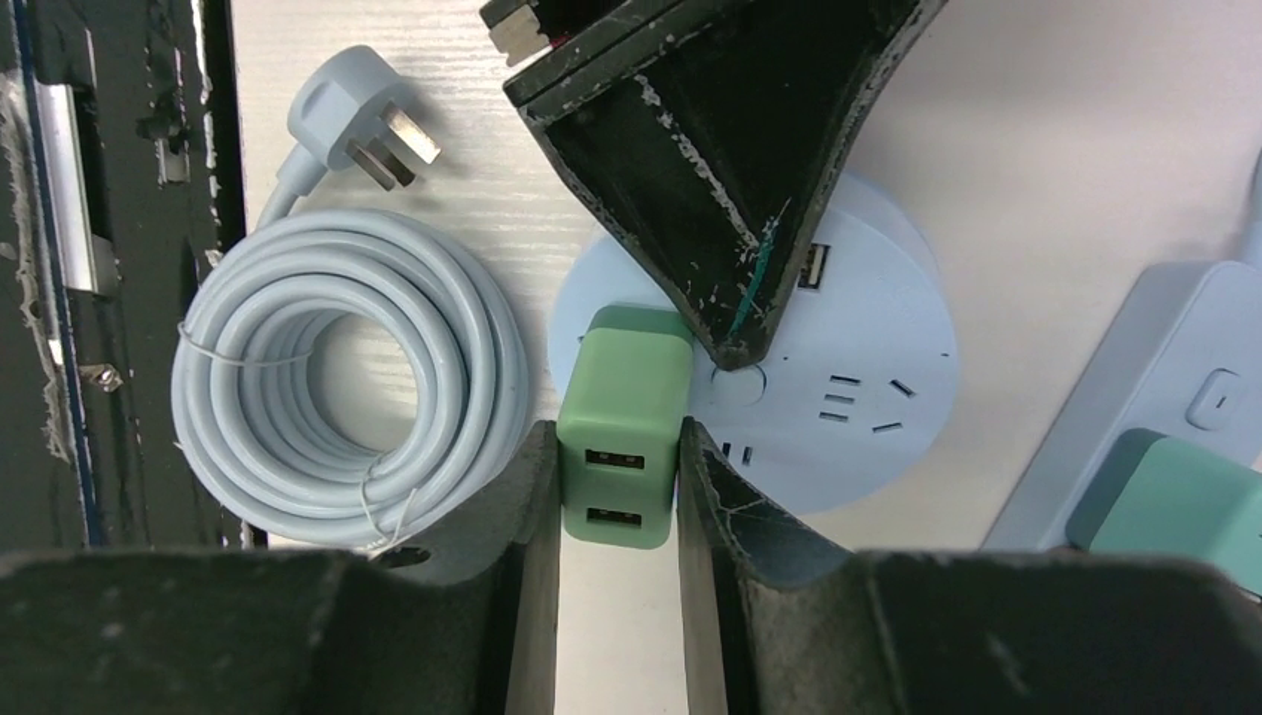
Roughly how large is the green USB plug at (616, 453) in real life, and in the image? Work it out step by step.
True size: about 5.6 cm
Endpoints: (604, 542), (637, 307)
Size in pixels = sqrt((637 - 604)^2 + (542 - 307)^2) = 237 px
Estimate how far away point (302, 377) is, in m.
0.223
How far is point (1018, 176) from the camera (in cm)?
20.6
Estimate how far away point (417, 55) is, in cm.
20.9
